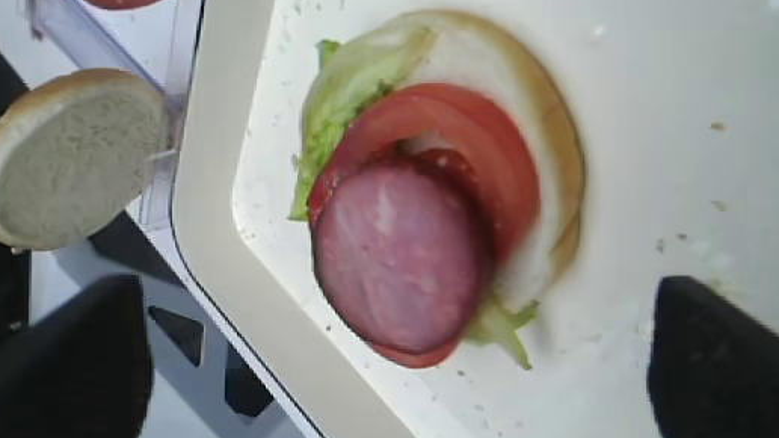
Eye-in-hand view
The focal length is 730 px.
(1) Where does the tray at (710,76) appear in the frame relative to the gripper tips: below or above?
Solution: above
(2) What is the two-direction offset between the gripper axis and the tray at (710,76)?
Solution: right by 7.1 cm and up by 2.4 cm
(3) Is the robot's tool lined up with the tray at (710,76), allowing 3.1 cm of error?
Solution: no
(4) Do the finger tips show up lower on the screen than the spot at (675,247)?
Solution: yes
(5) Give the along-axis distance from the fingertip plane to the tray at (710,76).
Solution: 6.2 cm
